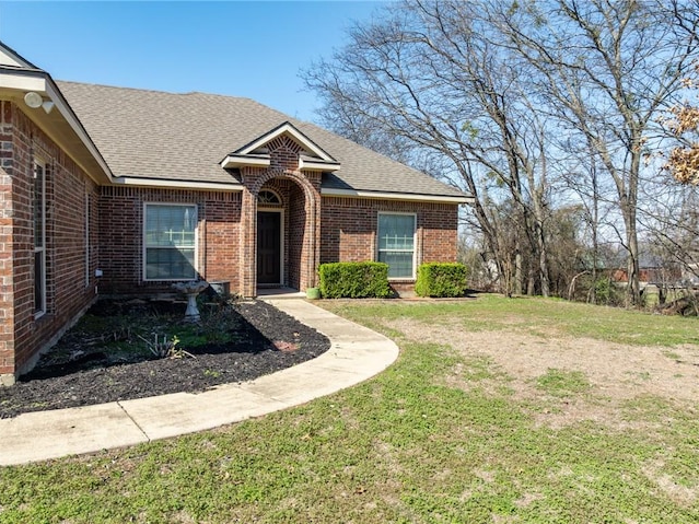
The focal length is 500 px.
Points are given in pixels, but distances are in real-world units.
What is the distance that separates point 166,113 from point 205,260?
568 centimetres

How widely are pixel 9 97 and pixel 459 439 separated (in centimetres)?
508

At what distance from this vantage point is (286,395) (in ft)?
15.9

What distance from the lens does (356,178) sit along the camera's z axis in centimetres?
1441

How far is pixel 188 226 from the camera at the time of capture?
12.5m

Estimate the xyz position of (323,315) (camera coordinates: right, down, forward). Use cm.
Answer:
(-54, 110, 1019)

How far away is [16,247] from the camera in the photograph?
4.84 meters

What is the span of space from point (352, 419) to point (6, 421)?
278 centimetres

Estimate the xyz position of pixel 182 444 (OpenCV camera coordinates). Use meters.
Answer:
(-1.22, 1.34, 3.64)

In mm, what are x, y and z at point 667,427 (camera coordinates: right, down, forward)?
(2827, 1467, 4421)

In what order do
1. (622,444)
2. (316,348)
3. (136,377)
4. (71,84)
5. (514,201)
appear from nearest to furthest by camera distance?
(622,444)
(136,377)
(316,348)
(71,84)
(514,201)

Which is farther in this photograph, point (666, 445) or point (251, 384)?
point (251, 384)

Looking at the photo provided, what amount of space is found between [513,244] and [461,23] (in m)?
9.38

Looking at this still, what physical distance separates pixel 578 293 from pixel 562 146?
6.15 m

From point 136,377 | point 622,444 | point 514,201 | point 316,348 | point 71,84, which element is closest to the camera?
point 622,444

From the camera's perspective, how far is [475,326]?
964 cm

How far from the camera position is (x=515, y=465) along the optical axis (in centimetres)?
354

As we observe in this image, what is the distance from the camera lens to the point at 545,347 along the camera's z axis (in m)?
7.85

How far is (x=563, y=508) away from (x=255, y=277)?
10366 mm

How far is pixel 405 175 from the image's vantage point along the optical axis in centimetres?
1556

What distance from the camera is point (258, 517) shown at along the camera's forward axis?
2.79 meters

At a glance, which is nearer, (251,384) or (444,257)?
(251,384)

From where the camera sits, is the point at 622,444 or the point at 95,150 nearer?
the point at 622,444
